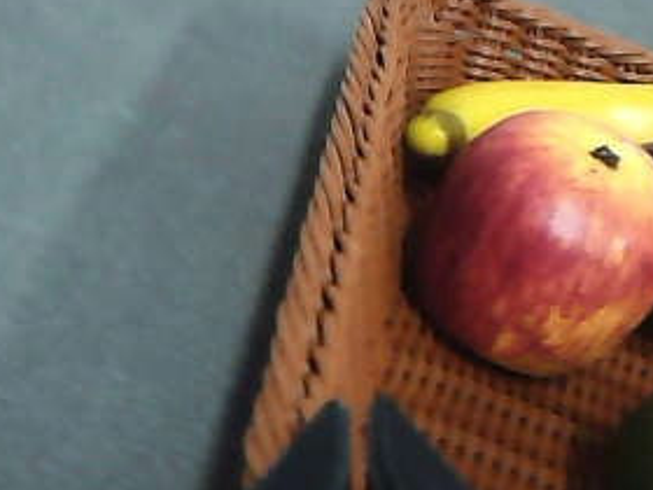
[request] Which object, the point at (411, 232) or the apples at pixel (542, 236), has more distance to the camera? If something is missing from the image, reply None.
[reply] The point at (411, 232)
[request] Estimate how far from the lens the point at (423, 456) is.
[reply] 10.6 centimetres
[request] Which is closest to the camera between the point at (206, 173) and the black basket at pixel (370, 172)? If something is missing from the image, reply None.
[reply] None
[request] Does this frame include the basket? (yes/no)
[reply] Yes
